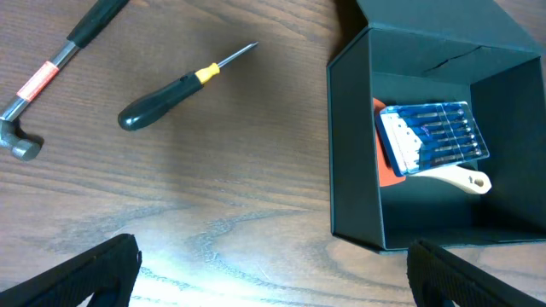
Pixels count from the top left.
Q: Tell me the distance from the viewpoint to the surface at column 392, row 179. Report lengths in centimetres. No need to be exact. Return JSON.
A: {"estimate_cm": 29}
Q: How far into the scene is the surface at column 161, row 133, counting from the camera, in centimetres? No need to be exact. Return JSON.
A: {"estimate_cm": 25}
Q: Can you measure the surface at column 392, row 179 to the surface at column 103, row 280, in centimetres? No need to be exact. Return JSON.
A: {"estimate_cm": 27}
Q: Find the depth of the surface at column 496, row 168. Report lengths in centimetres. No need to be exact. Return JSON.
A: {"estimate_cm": 31}
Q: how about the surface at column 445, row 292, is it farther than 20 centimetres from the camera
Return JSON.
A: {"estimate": false}
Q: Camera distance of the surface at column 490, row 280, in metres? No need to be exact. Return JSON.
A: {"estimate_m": 0.07}
